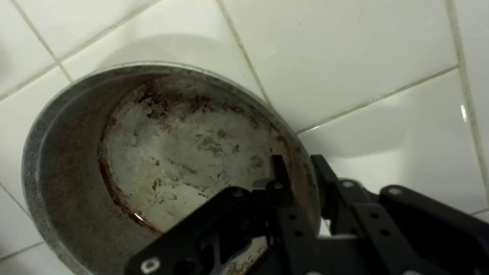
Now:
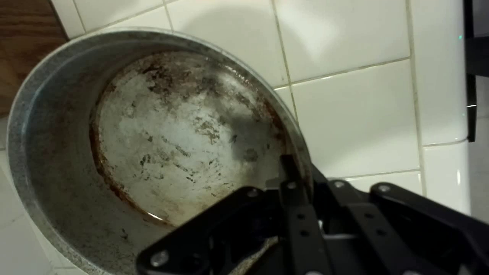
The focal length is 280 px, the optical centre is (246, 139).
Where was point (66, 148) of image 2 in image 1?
moved
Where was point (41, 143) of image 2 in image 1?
moved
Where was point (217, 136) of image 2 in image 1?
moved
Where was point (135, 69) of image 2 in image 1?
moved
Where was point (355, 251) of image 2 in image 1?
on the gripper
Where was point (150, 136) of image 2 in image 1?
moved
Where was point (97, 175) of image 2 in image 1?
moved
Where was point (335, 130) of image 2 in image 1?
[365, 183]
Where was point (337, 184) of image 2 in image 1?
on the gripper
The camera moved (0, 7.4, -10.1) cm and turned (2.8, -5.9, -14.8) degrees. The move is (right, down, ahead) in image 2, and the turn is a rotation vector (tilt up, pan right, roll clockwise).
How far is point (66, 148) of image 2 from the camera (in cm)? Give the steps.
In image 1: it moved, so can't triangulate
Depth ~ 17.6 cm
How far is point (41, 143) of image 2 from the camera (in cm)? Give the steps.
In image 1: it moved, so can't triangulate
Depth ~ 16.0 cm
